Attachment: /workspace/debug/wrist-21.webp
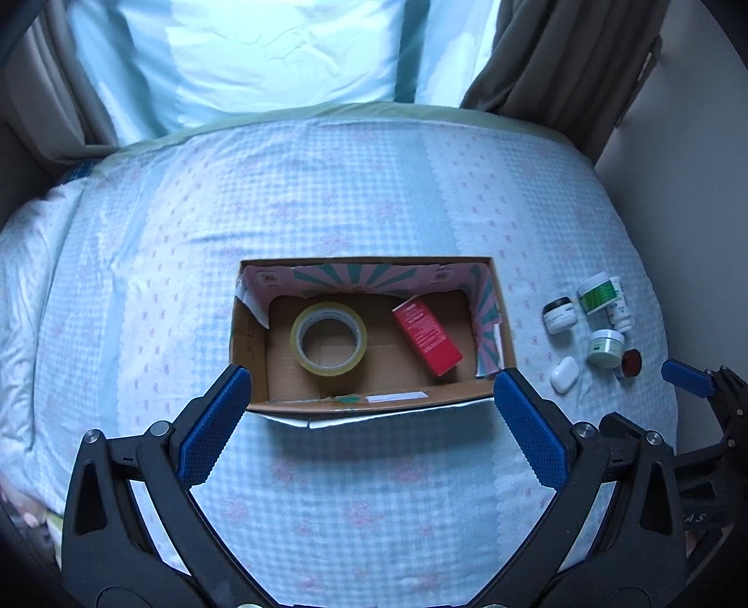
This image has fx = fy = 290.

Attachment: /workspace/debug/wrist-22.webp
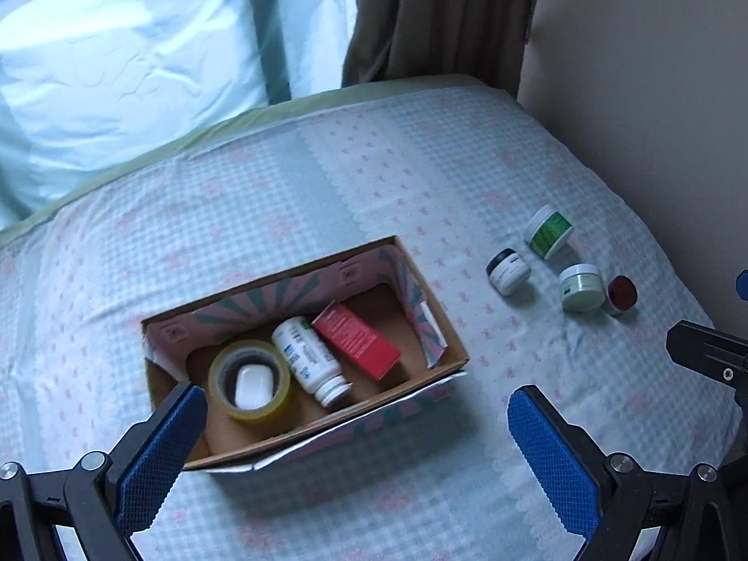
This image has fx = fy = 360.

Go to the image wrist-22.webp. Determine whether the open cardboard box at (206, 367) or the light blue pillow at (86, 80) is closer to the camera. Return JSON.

{"estimate": "open cardboard box"}

